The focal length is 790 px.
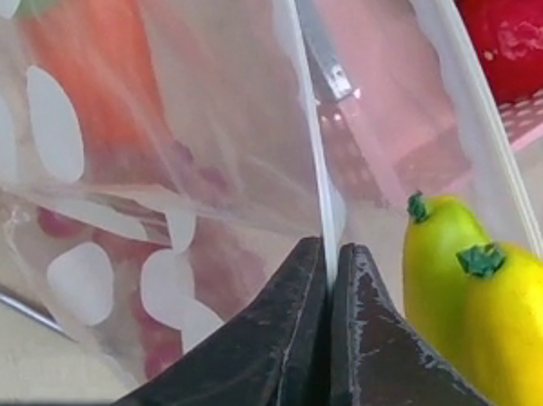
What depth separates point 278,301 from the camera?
0.363ft

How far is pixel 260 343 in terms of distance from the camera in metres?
0.096

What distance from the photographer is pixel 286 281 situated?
0.119 meters

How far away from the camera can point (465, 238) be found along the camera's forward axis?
0.425ft

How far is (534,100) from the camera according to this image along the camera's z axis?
0.436 m

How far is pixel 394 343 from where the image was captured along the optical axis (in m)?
0.095

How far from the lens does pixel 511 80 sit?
0.413m

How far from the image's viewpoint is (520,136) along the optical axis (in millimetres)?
388

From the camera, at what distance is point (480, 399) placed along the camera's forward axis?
0.077m
